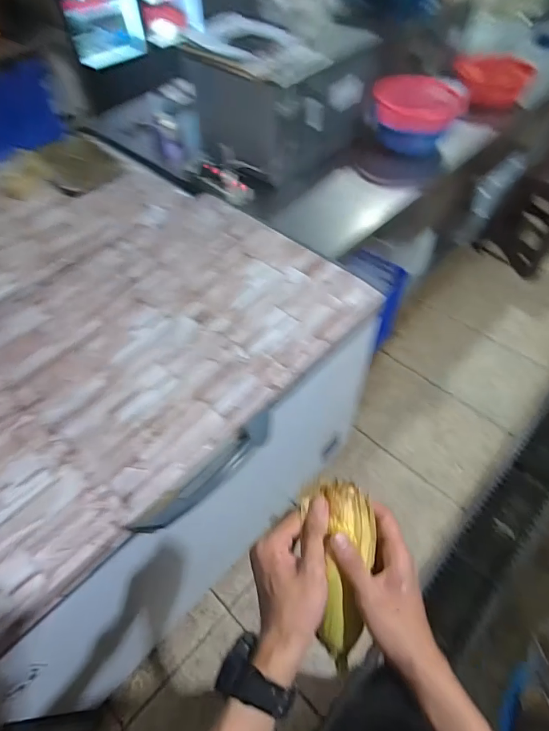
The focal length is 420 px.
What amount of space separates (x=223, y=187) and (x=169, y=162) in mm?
302

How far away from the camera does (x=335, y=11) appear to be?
3.811 ft

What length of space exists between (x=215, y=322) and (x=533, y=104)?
178.8 cm

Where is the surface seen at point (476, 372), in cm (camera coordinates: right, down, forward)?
(89.9, 2.9, 185.7)

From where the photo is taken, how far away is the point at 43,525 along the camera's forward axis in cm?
67.5

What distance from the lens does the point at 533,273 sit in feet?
6.569

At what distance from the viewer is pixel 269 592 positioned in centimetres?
36.6

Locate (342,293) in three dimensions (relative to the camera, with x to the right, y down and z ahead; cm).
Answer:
(15.5, -16.4, 95.5)

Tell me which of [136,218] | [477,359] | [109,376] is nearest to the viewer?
[109,376]

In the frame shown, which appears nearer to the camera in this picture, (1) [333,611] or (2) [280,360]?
(1) [333,611]

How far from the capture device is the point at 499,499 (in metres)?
1.538

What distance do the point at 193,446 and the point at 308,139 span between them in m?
0.866

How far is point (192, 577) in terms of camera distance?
4.216 ft

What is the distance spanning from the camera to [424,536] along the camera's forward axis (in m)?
1.436

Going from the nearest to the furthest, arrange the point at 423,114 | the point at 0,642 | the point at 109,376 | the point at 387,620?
the point at 387,620
the point at 0,642
the point at 109,376
the point at 423,114

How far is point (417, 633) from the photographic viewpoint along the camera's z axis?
0.356 metres

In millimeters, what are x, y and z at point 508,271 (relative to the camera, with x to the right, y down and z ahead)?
(1138, -459, 2025)

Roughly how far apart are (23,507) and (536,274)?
222.5 cm

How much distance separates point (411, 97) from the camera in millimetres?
1282

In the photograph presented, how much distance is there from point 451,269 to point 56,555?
2.026 metres

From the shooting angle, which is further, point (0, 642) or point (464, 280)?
point (464, 280)

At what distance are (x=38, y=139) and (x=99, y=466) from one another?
6.755 ft

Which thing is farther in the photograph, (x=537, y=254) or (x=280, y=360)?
(x=537, y=254)
